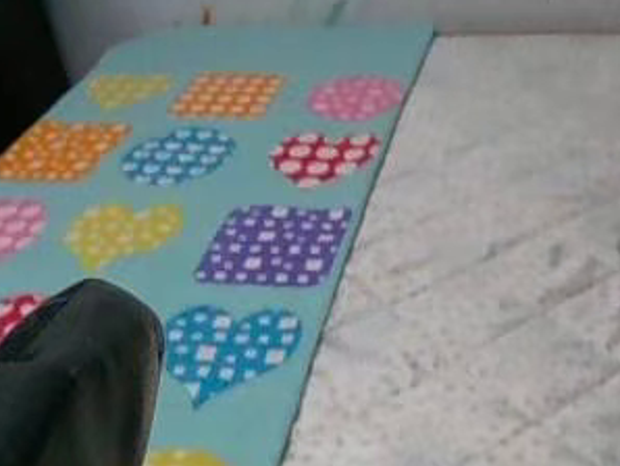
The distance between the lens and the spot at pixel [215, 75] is 117.6cm.
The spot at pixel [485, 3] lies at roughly 123.4cm from the camera.
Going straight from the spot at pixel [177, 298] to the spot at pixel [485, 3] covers 71.3cm.
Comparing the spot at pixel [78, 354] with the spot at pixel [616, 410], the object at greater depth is the spot at pixel [616, 410].
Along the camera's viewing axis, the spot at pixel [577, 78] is 107.4cm out.
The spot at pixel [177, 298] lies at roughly 76.7cm from the camera.
